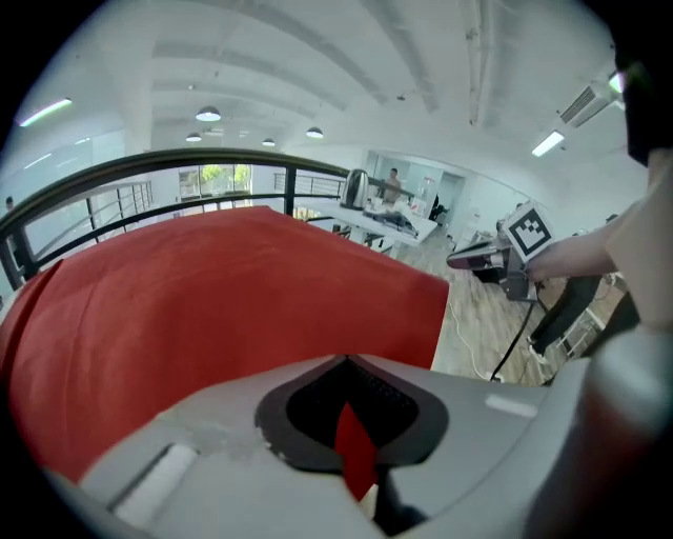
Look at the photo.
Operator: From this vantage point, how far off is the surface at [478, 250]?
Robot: Roughly 24.1 cm.
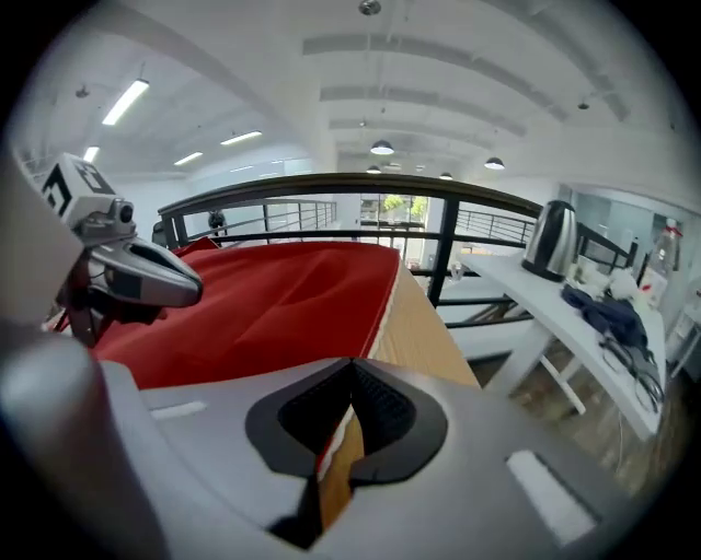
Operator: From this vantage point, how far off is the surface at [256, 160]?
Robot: Roughly 408.7 cm.
